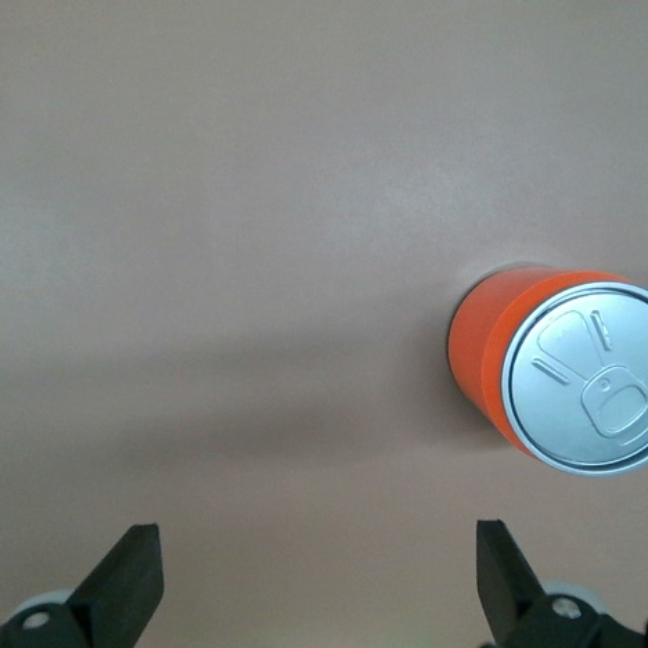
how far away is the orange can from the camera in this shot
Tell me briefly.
Approximately 43.6 cm.
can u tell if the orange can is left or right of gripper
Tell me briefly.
Right, that's it.
